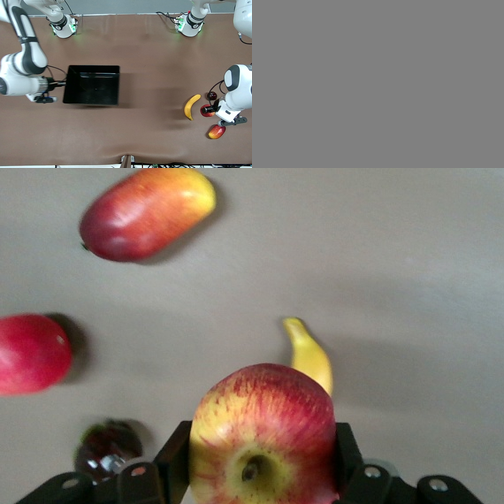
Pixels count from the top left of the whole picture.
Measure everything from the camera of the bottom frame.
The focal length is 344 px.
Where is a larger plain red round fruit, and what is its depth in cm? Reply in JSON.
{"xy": [31, 353], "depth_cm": 29.1}
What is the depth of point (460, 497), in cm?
10.0
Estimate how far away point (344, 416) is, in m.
0.359
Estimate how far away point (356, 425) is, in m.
0.361
